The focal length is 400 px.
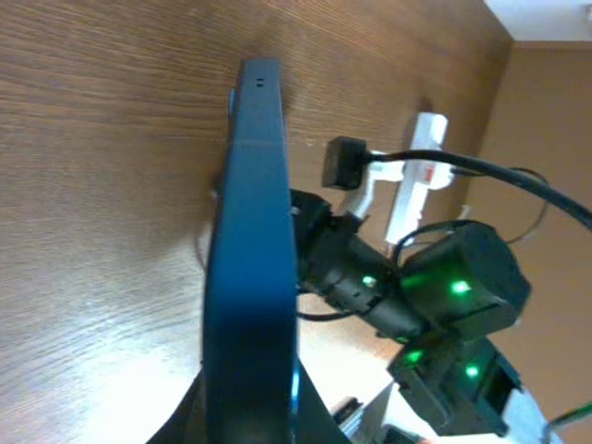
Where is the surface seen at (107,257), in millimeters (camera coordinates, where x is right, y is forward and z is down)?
(-131, 267, 24)

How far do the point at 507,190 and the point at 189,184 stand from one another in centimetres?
83.9

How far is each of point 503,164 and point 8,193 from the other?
960 mm

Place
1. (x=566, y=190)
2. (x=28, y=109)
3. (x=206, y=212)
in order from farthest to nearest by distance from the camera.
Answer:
(x=566, y=190)
(x=206, y=212)
(x=28, y=109)

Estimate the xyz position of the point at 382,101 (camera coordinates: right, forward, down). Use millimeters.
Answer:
(108, 513, -151)

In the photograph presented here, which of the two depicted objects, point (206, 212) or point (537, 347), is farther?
point (537, 347)

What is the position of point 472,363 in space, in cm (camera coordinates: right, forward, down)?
(13.9, 32.7, 11.2)

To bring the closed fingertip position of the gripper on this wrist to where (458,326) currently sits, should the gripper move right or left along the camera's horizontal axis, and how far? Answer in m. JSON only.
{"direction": "right", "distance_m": 0.129}

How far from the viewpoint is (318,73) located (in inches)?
15.47

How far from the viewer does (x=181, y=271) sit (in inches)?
12.88

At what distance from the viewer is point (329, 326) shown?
597 millimetres

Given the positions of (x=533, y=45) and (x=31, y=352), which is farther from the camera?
(x=533, y=45)

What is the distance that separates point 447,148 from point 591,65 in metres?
0.349

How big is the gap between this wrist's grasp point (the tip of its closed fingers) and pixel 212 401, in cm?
3.7

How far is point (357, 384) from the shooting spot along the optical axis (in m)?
0.781

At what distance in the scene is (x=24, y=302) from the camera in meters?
0.230

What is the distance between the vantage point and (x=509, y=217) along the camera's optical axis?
0.933m

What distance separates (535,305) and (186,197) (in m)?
0.867

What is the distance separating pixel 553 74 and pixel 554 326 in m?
0.525

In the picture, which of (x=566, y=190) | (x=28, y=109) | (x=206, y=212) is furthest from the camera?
(x=566, y=190)

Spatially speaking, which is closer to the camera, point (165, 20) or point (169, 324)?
point (165, 20)

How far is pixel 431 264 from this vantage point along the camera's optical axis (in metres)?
0.300

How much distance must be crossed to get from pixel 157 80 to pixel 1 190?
0.381ft

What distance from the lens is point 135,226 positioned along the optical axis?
278 millimetres

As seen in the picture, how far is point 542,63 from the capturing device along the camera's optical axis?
2.868 ft

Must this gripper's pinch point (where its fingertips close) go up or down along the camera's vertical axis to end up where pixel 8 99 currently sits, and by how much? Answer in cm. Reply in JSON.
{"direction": "up", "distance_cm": 9.8}

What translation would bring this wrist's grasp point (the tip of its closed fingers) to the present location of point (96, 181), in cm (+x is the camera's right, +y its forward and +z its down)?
(-11.8, 15.1, -6.0)
